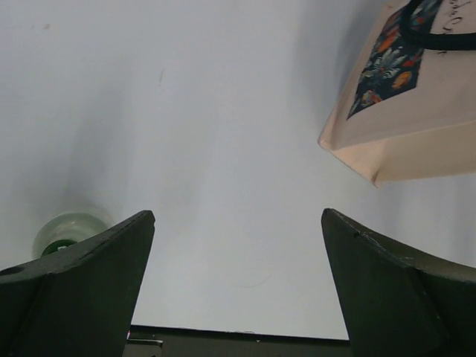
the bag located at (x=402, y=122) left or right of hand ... right
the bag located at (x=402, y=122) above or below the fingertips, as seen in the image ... above
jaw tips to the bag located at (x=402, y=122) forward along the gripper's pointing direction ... 0.198 meters
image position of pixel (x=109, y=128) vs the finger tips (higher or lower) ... higher
